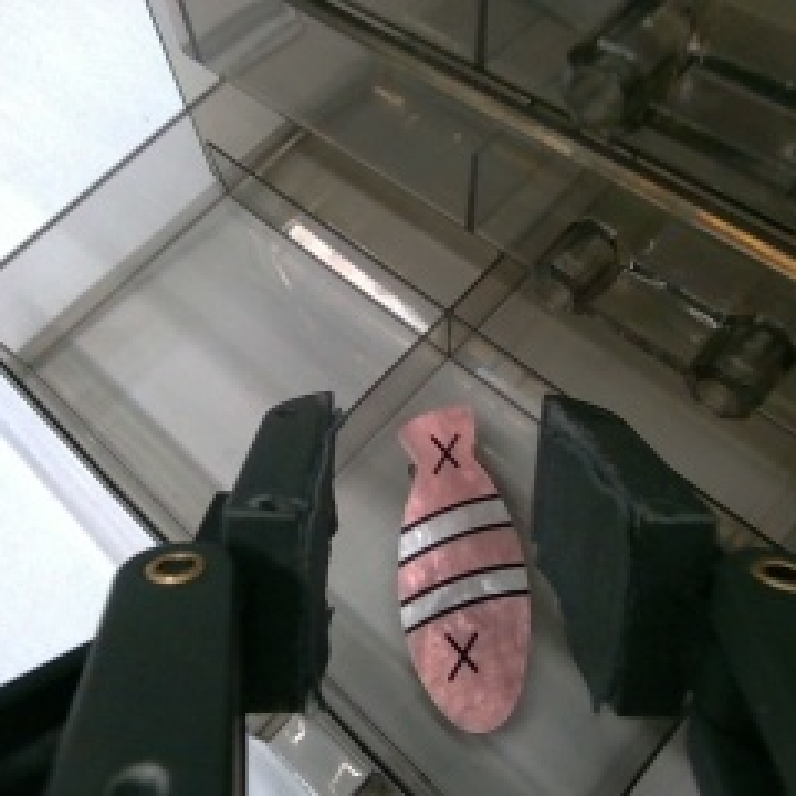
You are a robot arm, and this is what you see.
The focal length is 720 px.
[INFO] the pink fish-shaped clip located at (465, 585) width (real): 2.0 centimeters
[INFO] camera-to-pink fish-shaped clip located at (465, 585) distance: 11.2 centimeters
